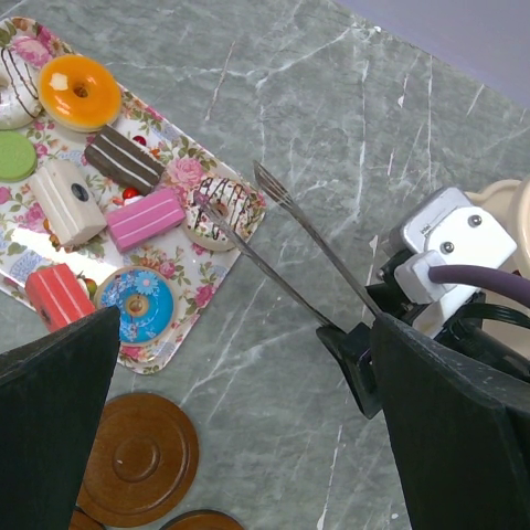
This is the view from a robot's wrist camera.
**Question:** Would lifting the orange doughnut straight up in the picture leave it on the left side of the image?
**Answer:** yes

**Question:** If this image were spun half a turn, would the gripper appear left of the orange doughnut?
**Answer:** yes

